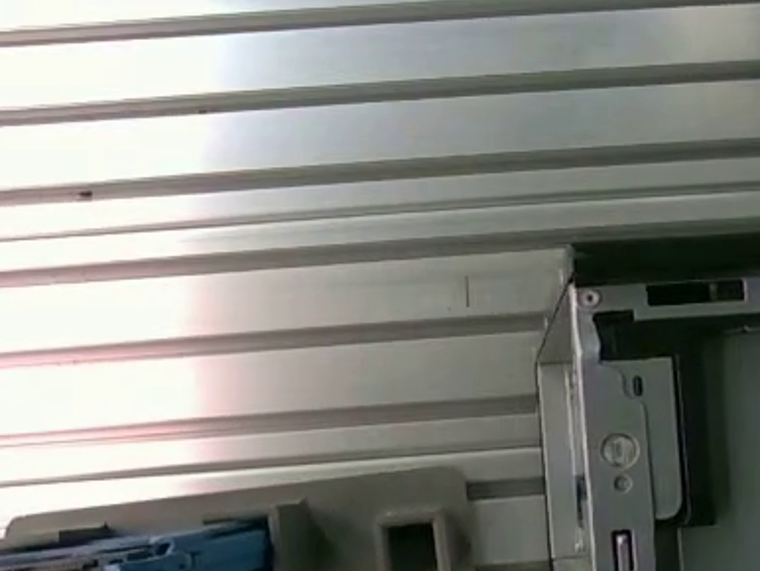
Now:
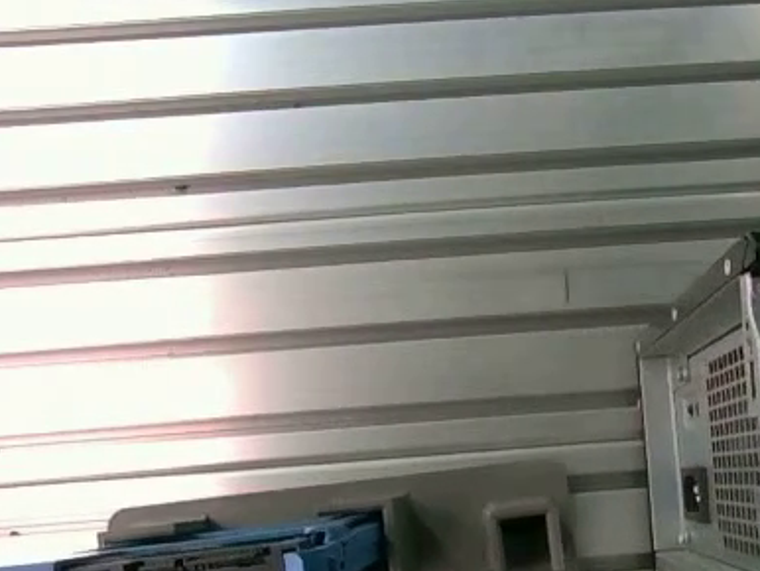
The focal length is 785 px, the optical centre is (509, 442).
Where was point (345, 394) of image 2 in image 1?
[245, 401]
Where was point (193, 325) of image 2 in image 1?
[94, 332]
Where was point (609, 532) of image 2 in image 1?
[509, 539]
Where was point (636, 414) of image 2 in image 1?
[538, 420]
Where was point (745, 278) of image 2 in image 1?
[571, 289]
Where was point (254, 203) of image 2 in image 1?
[156, 210]
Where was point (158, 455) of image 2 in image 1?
[58, 462]
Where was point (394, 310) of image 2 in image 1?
[295, 316]
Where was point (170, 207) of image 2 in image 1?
[71, 214]
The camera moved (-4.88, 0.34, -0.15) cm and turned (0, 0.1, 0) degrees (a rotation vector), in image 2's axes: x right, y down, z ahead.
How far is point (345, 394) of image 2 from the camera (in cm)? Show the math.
In image 1: (245, 401)
Lens distortion: small
Corrected for the turn = (245, 401) rotated by (0, -0.1, 0) degrees = (243, 401)
Disparity in x = 243 − 345 = -102 px
Pixels from centre = 243 − 509 = -266 px
Depth = (focal length × move right − pixels from centre × move ahead) ÷ disparity = (785 × (-4.88) − (-266) × (-0.15)) ÷ (-102) = (-3830.8 − 39.9) ÷ (-102) = -3870.7 ÷ (-102) = 37.9 cm
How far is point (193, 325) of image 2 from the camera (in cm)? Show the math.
In image 1: (94, 332)
Lens distortion: small
Corrected for the turn = (94, 332) rotated by (0, -0.1, 0) degrees = (92, 332)
Disparity in x = 92 − 193 = -101 px
Pixels from centre = 92 − 509 = -417 px
Depth = (focal length × move right − pixels from centre × move ahead) ÷ disparity = (785 × (-4.88) − (-417) × (-0.15)) ÷ (-101) = (-3830.8 − 62.55) ÷ (-101) = -3893.35 ÷ (-101) = 38.5 cm
